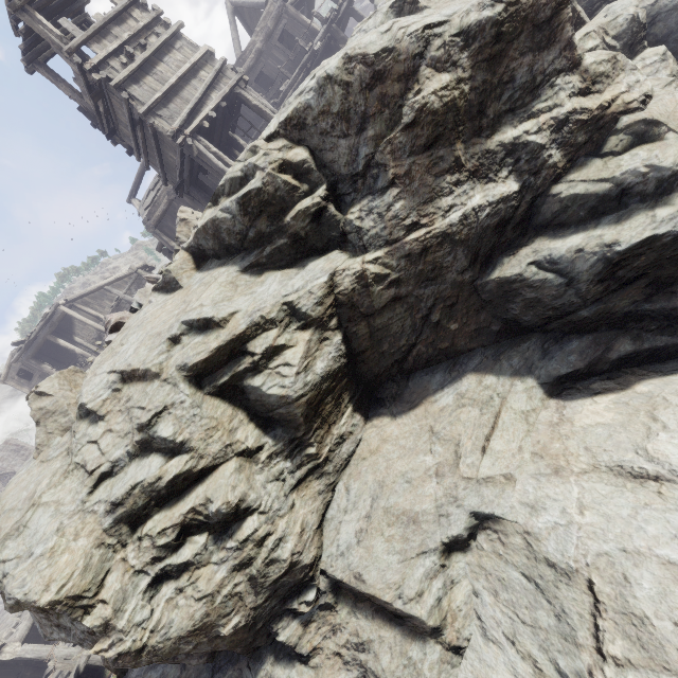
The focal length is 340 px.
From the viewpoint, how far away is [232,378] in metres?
4.55

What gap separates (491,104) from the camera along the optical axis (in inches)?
162

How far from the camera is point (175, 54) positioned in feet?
37.8

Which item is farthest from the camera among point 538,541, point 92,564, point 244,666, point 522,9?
point 244,666

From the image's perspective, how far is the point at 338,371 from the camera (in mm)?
4875

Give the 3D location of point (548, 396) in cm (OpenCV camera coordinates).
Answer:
(280, 77, 453)

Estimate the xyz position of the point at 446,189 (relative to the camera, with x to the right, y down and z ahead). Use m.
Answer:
(1.35, -1.88, 4.26)

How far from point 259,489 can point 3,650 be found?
1637cm

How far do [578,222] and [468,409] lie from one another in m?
2.72

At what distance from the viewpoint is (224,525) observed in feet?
14.0

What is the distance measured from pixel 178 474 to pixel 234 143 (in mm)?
15416

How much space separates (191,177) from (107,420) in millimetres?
13088

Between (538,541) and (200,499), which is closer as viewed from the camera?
(538,541)

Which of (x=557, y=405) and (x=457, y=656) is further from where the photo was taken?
(x=557, y=405)

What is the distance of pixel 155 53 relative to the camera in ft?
36.8

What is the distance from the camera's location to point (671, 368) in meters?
4.14

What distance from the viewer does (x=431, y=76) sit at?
3.94 m

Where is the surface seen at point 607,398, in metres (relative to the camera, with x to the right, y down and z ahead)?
(3.28, 0.73, 4.14)

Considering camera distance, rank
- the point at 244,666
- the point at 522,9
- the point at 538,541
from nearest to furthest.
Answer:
the point at 538,541 → the point at 522,9 → the point at 244,666

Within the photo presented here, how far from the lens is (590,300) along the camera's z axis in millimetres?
4254

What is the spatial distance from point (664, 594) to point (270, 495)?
386 cm

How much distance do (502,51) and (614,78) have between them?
1427mm

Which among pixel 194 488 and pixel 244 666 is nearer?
pixel 194 488
